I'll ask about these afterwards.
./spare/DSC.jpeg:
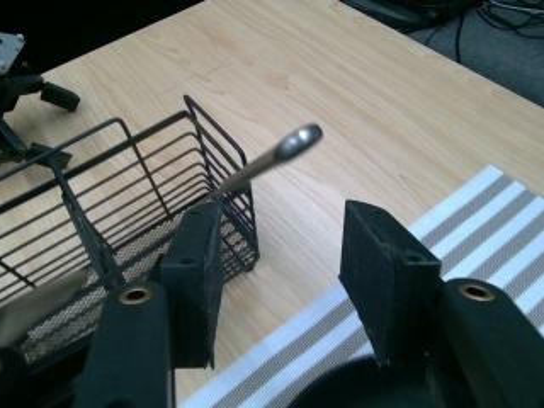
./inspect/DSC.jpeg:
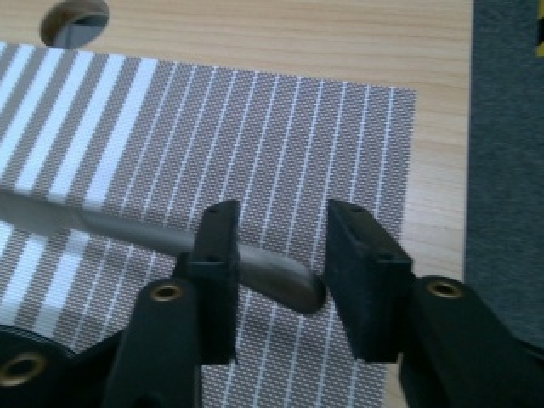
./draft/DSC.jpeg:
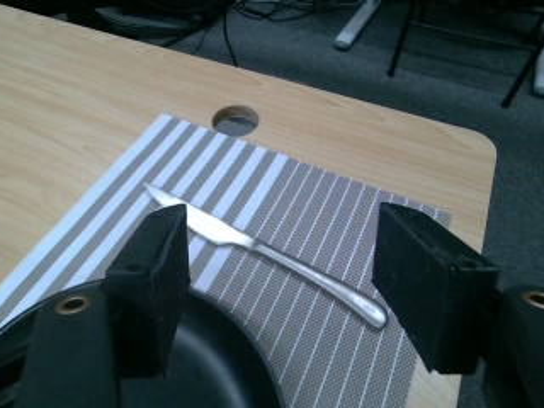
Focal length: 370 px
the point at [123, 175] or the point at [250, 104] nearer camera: The point at [123, 175].
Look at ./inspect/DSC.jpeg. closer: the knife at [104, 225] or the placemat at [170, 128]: The knife.
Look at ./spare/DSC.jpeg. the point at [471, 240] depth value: 32cm.
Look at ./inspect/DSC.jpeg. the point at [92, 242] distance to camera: 18cm.
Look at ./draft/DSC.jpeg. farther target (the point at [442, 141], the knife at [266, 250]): The point at [442, 141].
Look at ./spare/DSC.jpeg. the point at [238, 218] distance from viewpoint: 29cm.
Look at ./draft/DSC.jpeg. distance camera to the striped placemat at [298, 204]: 33cm.
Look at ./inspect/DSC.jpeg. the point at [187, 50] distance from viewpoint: 22cm.
